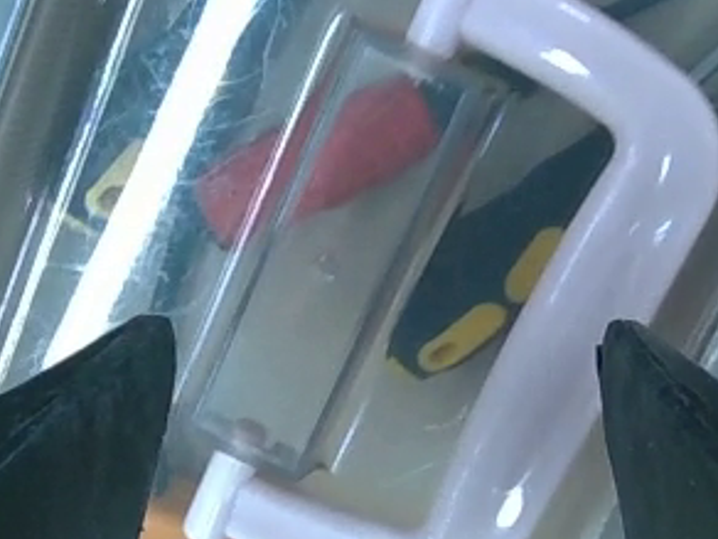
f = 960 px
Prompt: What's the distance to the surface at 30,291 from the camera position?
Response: About 8.4 in.

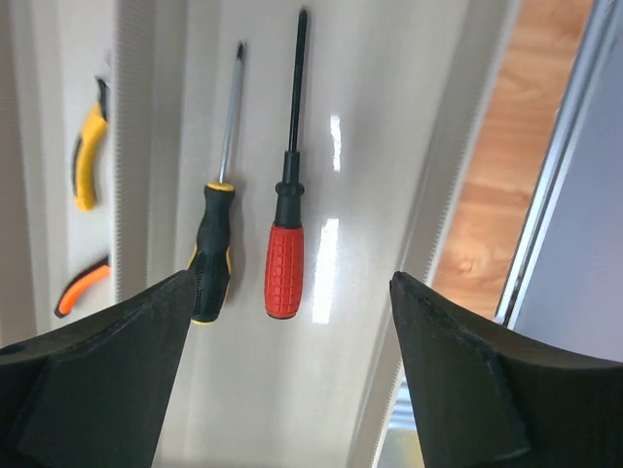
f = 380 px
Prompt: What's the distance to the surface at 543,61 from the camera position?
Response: About 14.8 in.

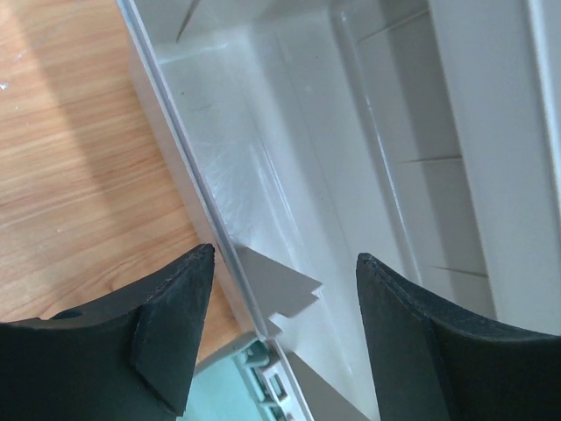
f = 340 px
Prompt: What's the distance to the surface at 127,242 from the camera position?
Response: About 8.7 in.

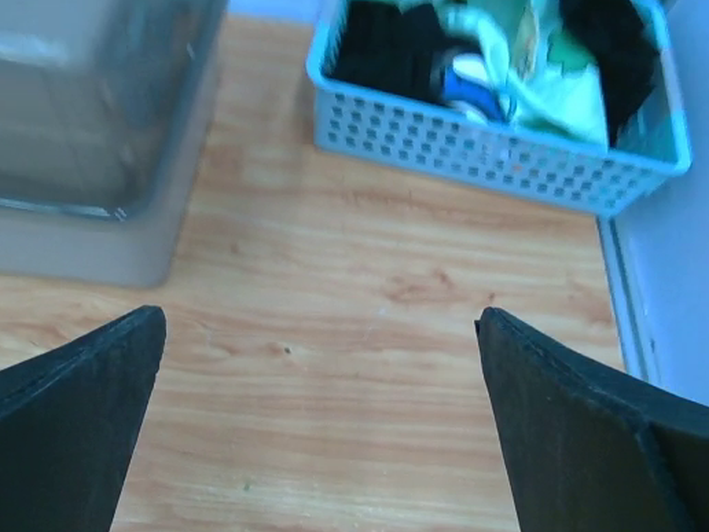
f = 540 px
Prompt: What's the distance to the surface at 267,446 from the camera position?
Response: About 13.4 in.

